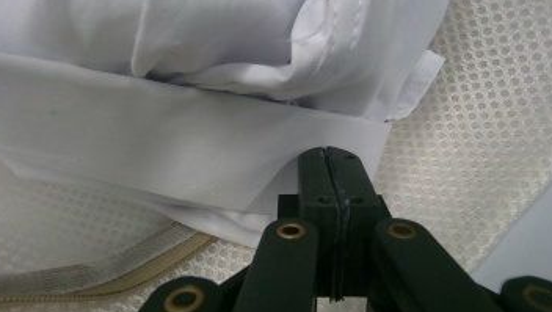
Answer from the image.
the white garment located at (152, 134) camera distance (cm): 9
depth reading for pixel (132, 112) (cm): 9
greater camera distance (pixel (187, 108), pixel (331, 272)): pixel (187, 108)
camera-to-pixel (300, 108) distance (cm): 9
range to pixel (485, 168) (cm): 12
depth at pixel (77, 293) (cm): 12
